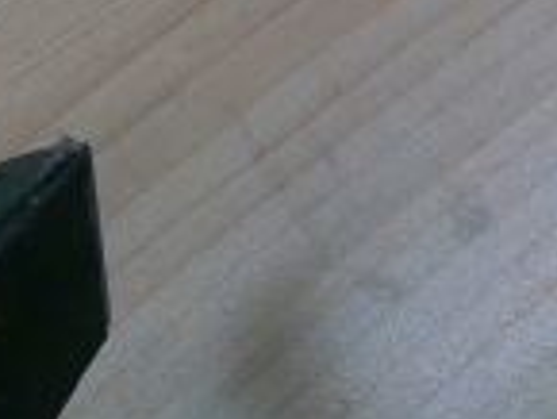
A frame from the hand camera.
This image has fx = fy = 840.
[request] Let me know the depth of pixel (197, 209). Answer in cm. Roughly is fine.
[reply] About 14cm
[request] How distant is pixel (201, 101) from pixel (505, 74)? Answer in cm. Roughly is fine.
[reply] About 5cm
[request] If you measured straight from pixel (428, 186) to pixel (416, 63) with a ruler, what would you get? Answer in cm. Roughly is fine.
[reply] About 2cm
